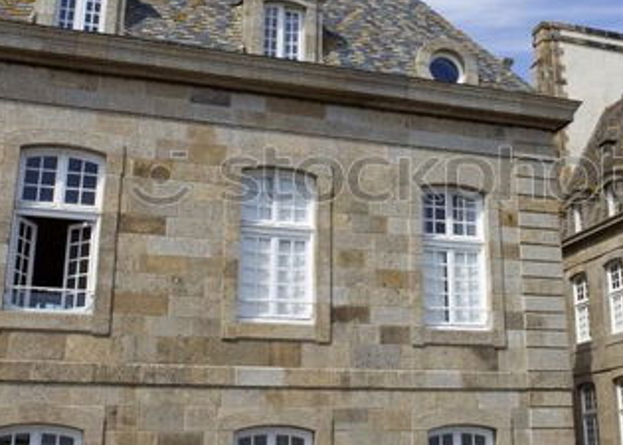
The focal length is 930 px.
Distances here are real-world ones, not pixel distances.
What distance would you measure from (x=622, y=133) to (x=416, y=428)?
18848mm

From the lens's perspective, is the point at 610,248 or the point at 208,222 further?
the point at 610,248

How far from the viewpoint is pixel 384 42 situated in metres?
15.4

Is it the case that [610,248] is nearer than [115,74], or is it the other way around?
[115,74]

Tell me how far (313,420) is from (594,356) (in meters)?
16.1

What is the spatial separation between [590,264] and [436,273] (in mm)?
14334

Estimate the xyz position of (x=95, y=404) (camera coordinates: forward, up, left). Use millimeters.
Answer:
(12070, -2243, 2631)

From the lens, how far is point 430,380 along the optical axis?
43.5 feet

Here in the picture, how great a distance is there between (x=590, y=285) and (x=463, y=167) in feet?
45.4

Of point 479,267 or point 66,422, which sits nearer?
point 66,422

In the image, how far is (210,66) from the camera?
1352 cm

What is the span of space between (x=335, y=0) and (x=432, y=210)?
4.25m

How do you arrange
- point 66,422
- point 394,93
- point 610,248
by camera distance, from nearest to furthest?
point 66,422, point 394,93, point 610,248

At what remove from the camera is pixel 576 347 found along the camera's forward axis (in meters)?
27.4

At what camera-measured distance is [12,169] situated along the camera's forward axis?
12.7 meters

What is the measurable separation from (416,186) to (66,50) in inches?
210

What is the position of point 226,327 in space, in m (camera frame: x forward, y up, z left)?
(12.77, -1.39, 1.11)

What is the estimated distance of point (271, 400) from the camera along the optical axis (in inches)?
497

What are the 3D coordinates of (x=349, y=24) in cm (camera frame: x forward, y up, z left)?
(1551, 332, -64)

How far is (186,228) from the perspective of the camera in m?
13.1

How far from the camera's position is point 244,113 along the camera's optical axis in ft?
45.2

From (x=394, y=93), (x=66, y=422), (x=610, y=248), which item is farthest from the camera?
(x=610, y=248)

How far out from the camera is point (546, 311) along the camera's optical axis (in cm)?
1411
